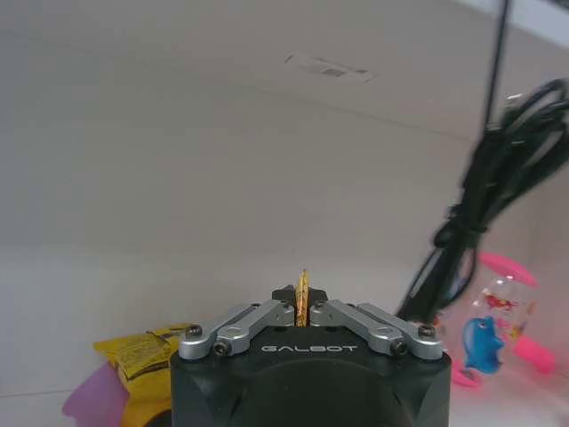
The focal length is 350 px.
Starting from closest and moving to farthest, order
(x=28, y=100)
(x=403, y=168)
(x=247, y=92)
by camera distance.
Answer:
(x=28, y=100), (x=247, y=92), (x=403, y=168)

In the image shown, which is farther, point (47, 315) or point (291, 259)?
point (291, 259)

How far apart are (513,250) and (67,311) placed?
2.352 feet

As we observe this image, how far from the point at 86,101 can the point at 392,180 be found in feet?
1.349

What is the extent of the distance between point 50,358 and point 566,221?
0.786m

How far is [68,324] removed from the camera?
378 millimetres

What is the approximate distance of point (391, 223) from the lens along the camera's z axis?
1.750 ft

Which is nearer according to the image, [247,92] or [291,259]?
[247,92]

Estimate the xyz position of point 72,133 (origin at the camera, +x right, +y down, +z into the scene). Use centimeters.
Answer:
(-21.6, -8.6, 35.9)

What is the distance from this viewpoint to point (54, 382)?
0.375 m

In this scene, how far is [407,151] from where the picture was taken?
20.72 inches

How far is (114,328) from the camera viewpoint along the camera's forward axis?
1.296 feet

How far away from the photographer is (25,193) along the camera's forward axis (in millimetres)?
350

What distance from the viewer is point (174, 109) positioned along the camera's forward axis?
1.297 feet

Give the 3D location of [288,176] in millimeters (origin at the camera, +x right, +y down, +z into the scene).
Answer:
(11, -53, 459)

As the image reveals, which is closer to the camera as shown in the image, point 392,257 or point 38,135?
point 38,135

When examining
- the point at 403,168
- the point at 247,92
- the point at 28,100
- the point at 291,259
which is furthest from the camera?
the point at 403,168

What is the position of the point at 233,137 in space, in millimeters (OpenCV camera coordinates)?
(-57, -97, 424)

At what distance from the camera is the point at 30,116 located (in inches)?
13.49

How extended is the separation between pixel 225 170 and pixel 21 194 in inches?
8.35

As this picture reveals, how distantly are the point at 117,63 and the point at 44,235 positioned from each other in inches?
7.74

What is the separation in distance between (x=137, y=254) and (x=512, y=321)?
1.656 feet

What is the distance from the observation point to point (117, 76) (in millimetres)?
369
